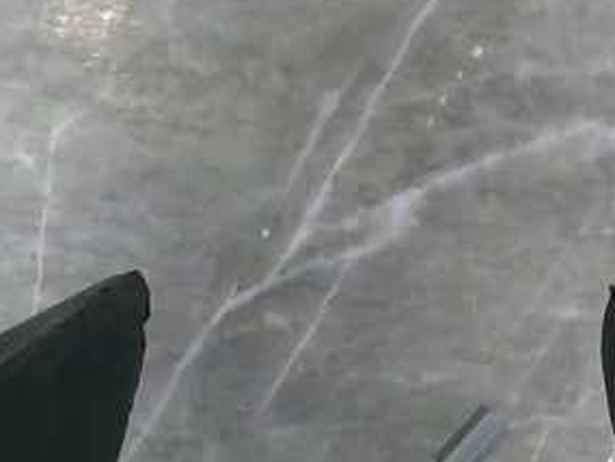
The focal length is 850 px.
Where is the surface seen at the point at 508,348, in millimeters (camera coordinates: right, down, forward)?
(73, 43, 304)

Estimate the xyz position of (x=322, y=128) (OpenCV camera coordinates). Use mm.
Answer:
(5, -34, 276)

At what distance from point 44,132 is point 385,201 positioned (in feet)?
0.356

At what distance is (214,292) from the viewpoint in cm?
27.6

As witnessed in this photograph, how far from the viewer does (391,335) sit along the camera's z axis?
29.2 cm

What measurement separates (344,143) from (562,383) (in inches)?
4.89

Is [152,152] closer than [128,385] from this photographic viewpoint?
No

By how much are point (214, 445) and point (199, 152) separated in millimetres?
95

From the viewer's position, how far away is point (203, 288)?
0.274 metres

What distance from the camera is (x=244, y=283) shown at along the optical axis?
0.277 m

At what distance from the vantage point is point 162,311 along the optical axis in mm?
272

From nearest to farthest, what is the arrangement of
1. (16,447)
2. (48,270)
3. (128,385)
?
(16,447) < (128,385) < (48,270)

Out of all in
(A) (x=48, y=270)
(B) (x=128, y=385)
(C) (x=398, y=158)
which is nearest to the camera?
(B) (x=128, y=385)

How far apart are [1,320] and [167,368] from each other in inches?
2.00

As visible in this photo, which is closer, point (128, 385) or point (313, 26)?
point (128, 385)

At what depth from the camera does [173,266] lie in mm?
271

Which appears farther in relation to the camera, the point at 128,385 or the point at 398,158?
the point at 398,158

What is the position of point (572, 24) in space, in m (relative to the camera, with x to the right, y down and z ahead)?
(0.096, -0.074, 0.293)

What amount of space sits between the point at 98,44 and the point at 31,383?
168mm

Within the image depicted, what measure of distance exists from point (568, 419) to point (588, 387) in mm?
14

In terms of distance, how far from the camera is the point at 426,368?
0.297m

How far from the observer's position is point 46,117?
25.6 cm

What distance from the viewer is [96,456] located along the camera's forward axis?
13.2cm
